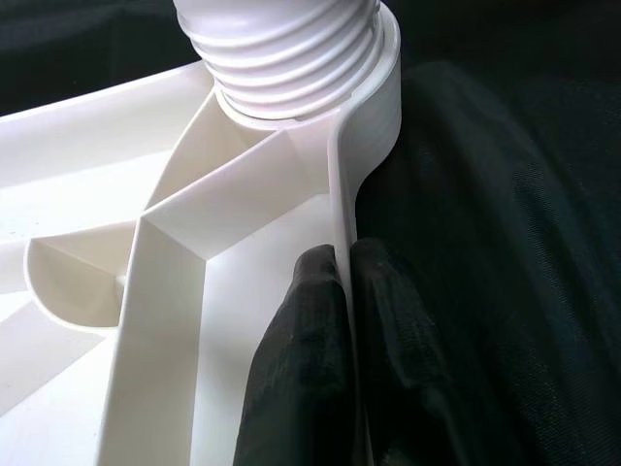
How far back from the lens is the threaded collar at (282, 49)? No need to be exact.
10 centimeters
Tell me if pixel (284, 170) is nearer to the camera than 20 centimeters. Return a boolean.
true
Okay, pixel (289, 66) versus pixel (604, 88): which one's closer to the camera?
pixel (289, 66)
